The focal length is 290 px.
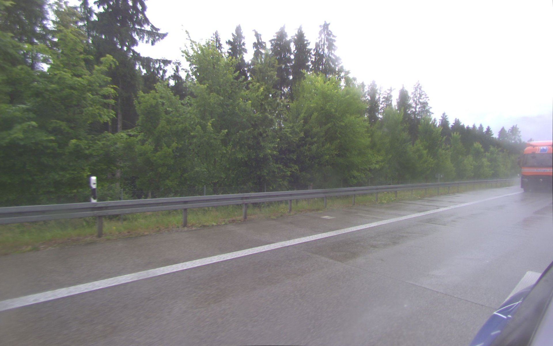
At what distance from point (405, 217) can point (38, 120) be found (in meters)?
11.4

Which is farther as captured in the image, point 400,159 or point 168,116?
point 400,159

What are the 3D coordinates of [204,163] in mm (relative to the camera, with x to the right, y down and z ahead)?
(-2585, -219, 10875)

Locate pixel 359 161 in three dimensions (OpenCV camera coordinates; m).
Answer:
(5.15, -0.47, 16.98)

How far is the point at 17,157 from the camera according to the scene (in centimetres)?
782

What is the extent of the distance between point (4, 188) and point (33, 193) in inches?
25.9

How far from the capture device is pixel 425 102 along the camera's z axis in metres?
68.2

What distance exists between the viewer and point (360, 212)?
10103 millimetres

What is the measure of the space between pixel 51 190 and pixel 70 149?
127cm

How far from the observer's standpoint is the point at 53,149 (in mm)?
8558

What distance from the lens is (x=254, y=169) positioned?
12.9 meters

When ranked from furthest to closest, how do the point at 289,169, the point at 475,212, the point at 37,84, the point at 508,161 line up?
the point at 508,161 → the point at 289,169 → the point at 475,212 → the point at 37,84

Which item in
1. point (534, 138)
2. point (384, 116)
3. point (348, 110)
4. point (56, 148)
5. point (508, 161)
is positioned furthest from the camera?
point (508, 161)

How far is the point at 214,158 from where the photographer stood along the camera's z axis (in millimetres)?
12198

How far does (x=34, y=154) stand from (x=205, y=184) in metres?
5.72

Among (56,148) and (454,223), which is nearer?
(454,223)

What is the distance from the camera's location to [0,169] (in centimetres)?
765

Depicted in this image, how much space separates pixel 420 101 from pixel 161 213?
73544mm

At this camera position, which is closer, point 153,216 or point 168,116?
point 153,216

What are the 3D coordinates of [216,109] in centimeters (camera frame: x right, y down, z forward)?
(-226, -231, 1139)

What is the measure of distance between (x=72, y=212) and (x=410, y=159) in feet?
76.0

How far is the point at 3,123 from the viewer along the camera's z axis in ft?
24.6

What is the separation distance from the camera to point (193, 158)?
39.3 feet
